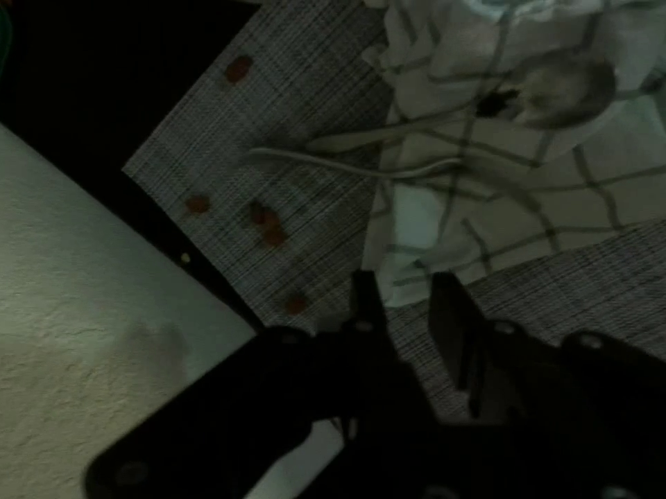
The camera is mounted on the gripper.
- Does the checked cloth at pixel (610, 166) appear deeper in the image than the spot at pixel (366, 330)? (Y/N)
- Y
- Between the spoon at pixel (569, 93) and the checked cloth at pixel (610, 166), how far is it, in centimeters? Use a full sentence.
- A string stretched from the checked cloth at pixel (610, 166) to the spoon at pixel (569, 93) would measure 4.3 centimetres.
- Please tell me the depth of the spoon at pixel (569, 93) as seen from the camera. (Unit: centimeters) Use a full sentence.
- In camera coordinates, the spoon at pixel (569, 93) has a depth of 22.1 centimetres.
- What is the depth value of the spot at pixel (622, 120), in centimeters? Use a full sentence.
- The estimated depth of the spot at pixel (622, 120) from the camera is 22.8 centimetres.
- How far away does the spot at pixel (619, 81) sit from the point where this was shot, in centimeters? Use a full sentence.
- The spot at pixel (619, 81) sits 21.8 centimetres from the camera.
- How far into the scene is the grey woven mat at pixel (312, 82), counting from the camera, in centimeters? Use a full sentence.
- The image puts the grey woven mat at pixel (312, 82) at a depth of 30.2 centimetres.
- between the spot at pixel (623, 44) and the spot at pixel (259, 77) which is further from camera
Use a full sentence.
- Of the spot at pixel (623, 44) and the spot at pixel (259, 77), the one farther from the camera is the spot at pixel (259, 77).
